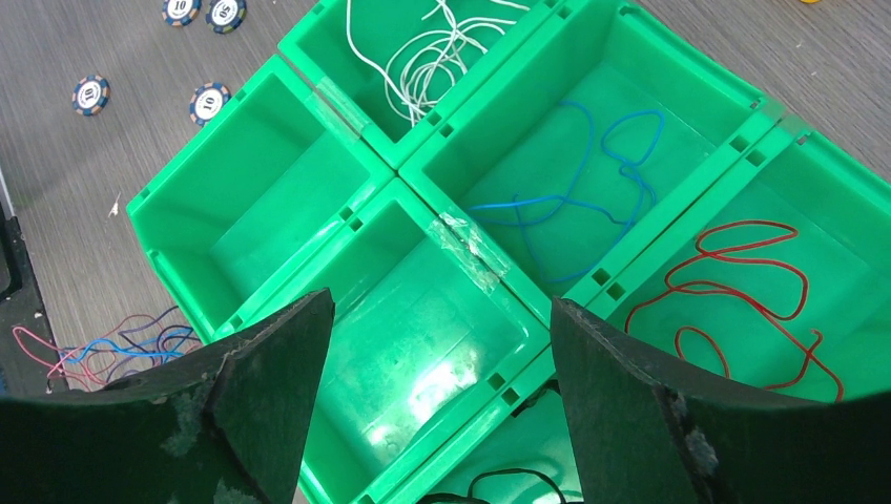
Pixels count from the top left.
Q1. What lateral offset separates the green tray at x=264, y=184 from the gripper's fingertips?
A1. About 5.5in left, I think.

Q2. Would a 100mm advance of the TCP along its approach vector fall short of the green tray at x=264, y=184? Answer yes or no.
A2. Yes.

